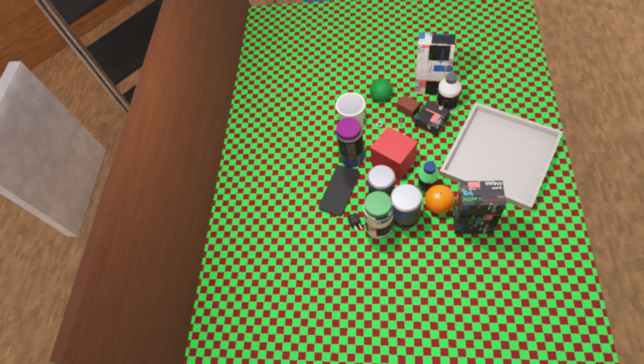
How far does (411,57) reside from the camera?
144.8 cm

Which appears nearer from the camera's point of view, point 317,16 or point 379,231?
point 379,231

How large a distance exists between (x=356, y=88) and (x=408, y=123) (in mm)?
202

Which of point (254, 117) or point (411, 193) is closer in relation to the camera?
point (411, 193)

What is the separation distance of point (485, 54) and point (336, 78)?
456mm

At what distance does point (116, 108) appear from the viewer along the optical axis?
267.4 centimetres

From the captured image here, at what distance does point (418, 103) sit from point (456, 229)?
0.39m

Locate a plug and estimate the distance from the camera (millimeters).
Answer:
(354, 221), 1176 millimeters

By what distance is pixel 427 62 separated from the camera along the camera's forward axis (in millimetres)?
1256

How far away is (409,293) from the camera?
3.592ft

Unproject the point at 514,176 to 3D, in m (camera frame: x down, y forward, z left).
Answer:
(-0.015, 1.204, -0.496)

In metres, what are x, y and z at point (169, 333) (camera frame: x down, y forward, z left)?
(0.330, 1.018, 0.331)

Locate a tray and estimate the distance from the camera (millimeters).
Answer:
(503, 153), 1240 millimeters

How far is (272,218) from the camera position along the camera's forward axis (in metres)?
1.24

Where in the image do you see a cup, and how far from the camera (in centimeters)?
(351,107), 131.4 centimeters

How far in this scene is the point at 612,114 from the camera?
223.6cm

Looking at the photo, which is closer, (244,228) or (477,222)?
(477,222)

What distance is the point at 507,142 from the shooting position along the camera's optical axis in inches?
49.41

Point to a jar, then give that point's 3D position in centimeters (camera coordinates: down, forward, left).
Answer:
(350,142), at (-10.0, 117.1, -7.1)

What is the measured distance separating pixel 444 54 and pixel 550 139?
364 mm

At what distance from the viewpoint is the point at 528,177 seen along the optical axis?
3.929 feet
